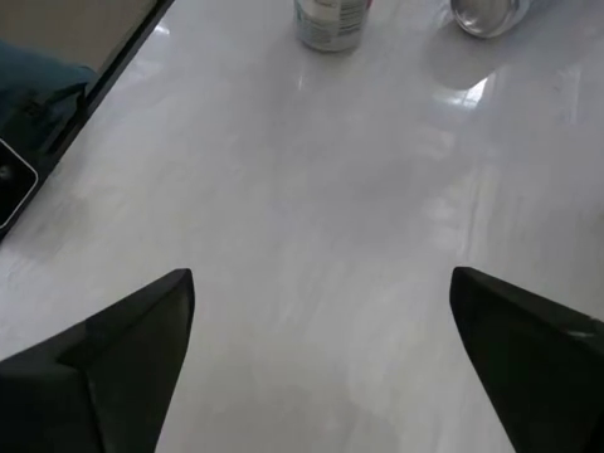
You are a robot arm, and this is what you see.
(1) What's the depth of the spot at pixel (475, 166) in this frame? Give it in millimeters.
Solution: Roughly 279 millimeters from the viewpoint.
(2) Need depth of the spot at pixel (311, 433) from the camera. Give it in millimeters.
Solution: It's roughly 206 millimeters from the lens.
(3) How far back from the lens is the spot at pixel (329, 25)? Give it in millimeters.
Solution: It's 296 millimeters away.
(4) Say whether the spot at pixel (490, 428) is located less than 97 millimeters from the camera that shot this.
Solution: No
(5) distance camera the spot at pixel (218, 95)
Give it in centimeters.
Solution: Roughly 29.6 centimeters from the viewpoint.
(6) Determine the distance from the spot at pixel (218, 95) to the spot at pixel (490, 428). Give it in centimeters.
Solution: 26.7 centimeters
